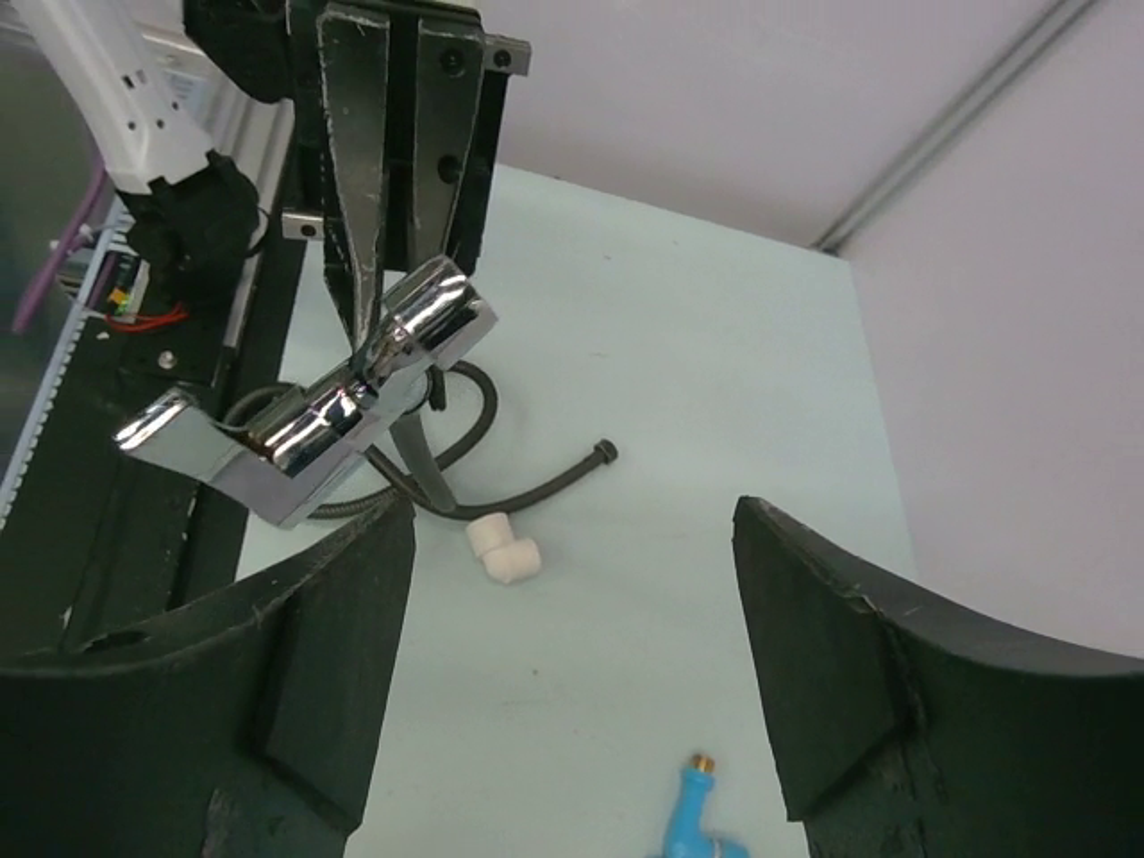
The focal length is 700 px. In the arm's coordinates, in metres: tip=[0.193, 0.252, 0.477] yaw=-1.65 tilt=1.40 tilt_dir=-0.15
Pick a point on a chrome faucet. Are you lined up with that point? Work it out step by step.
Chrome faucet: at (279, 463)
Going straight down, the gripper lands at: (353, 725)
Offset right in the image ≈ -0.063 m
Offset up in the image ≈ 0.018 m
Image right, in the arm's axes = (cos(yaw), sin(yaw)) = (cos(-1.65), sin(-1.65)) = (-0.079, -0.997)
Image up, in the arm's axes = (-sin(yaw), cos(yaw)) = (0.997, -0.079)
Move = offset right * image right + offset up * image up = -0.063 * (-0.079, -0.997) + 0.018 * (0.997, -0.079) = (0.023, 0.061) m
Target = tip + move = (0.193, 0.252) + (0.023, 0.061) = (0.216, 0.313) m
Length of the move = sqrt(0.023^2 + 0.061^2) = 0.065 m
Lined up (within 0.02 m)? 0.065 >= 0.02, so no
